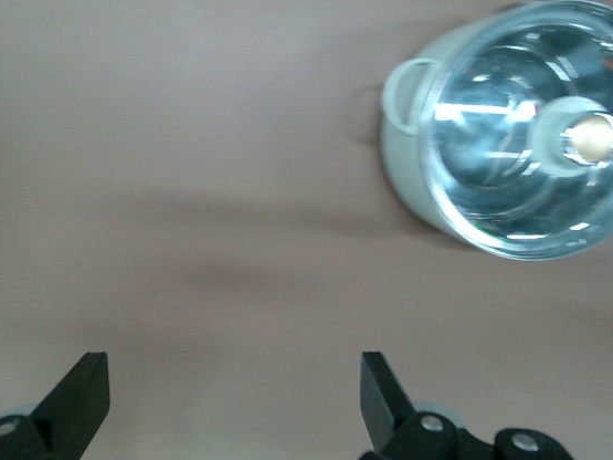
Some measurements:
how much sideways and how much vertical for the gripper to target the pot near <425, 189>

Move 7 inches right and 2 inches up.

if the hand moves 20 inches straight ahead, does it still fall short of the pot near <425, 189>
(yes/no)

No.

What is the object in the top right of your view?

It's a pale green pot with a transparent lid.

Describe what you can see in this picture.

A pale green pot with a clear lid sits on a plain beige-grey surface, with my two black gripper fingers showing along the bottom edge.

